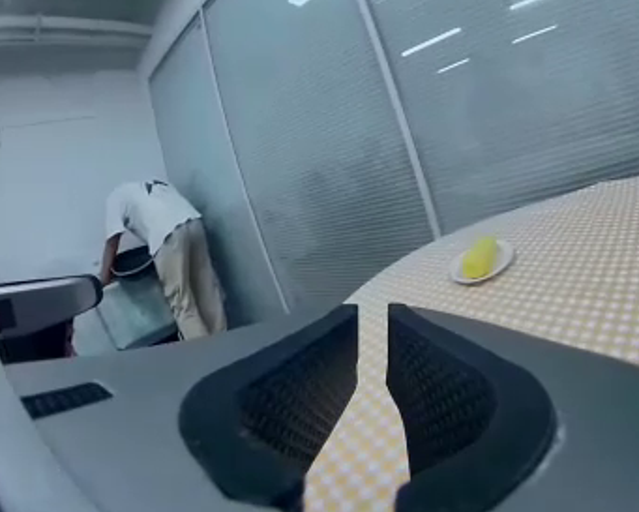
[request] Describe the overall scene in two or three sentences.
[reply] A dark gripper with two jaws is in the foreground, and beyond it is a table with a checked yellow and white covering that holds a white plate with a yellow item on it. In the background, a person in a light shirt and beige trousers bends over near a wall. Tall frosted or ribbed panels run along the side of the room.
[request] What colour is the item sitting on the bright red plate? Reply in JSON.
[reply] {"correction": "the plate is white, not red", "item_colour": "yellow"}
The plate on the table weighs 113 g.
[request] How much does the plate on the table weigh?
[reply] 113 g
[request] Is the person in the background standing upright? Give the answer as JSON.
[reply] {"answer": "no"}
[request] Which one is more distant from the lens: the corn cob at (476,259) or pixel (115,295)?
[reply] pixel (115,295)
[request] Which is more close to camera, pixel (147,188) or pixel (328,27)?
[reply] pixel (328,27)
